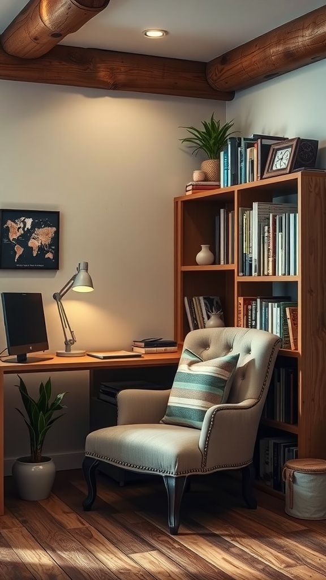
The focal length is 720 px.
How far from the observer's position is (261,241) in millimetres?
3975

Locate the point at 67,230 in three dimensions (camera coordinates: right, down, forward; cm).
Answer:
(-59, -37, 447)

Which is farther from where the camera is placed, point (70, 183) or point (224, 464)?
point (70, 183)

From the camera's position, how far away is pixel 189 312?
15.4 feet

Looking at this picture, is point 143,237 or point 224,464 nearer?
point 224,464

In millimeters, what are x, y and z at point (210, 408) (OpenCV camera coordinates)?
(224, 561, 3422)

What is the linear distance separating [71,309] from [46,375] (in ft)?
1.42

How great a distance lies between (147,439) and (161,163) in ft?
6.75

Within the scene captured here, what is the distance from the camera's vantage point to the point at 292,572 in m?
2.83

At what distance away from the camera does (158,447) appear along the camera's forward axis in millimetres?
3283

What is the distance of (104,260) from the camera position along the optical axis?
15.0ft

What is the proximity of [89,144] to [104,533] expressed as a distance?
2.38m

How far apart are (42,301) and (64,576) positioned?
1.93 metres

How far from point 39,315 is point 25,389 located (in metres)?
0.44

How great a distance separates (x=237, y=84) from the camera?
4.55 m

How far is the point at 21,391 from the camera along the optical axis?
3.92 metres

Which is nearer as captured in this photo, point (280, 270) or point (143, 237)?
point (280, 270)

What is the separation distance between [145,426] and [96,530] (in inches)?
22.3

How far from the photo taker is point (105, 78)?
445 centimetres

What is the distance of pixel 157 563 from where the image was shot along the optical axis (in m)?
2.92

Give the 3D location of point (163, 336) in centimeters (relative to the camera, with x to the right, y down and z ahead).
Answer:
(0, 31, 475)
